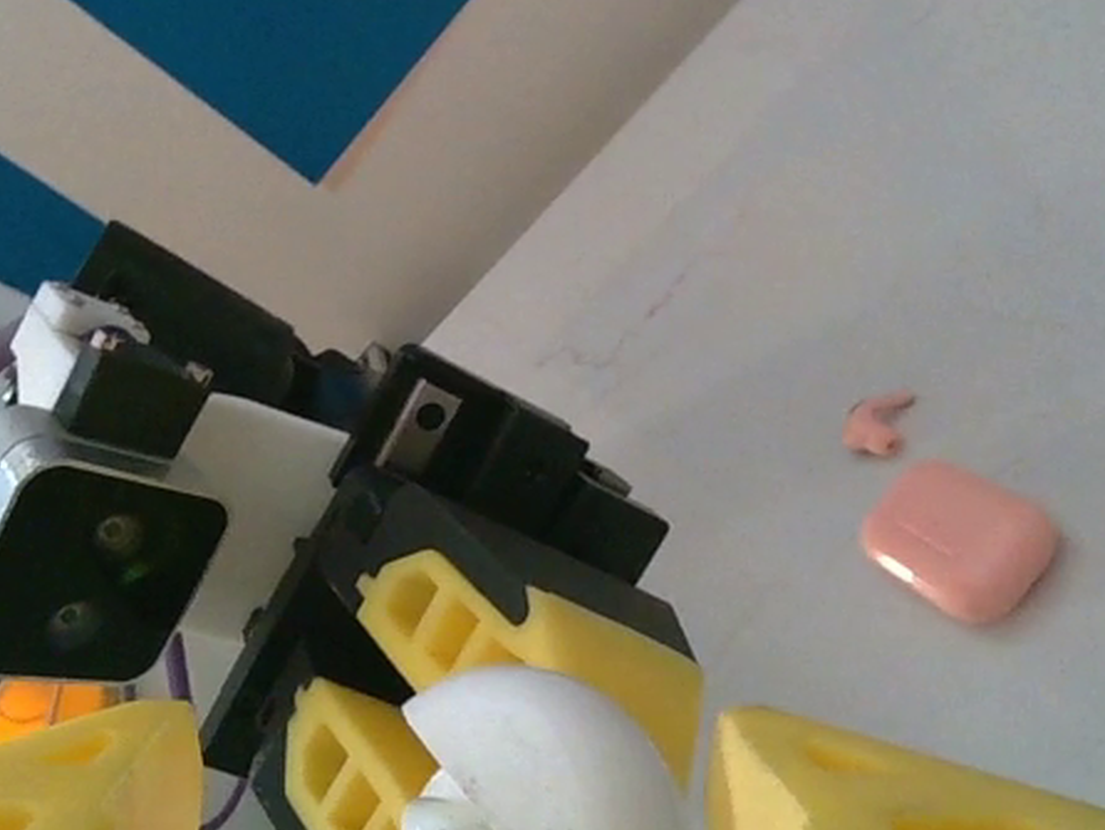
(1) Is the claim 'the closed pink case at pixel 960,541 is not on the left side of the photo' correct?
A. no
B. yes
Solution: B. yes
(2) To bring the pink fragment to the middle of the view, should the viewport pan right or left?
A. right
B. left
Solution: A. right
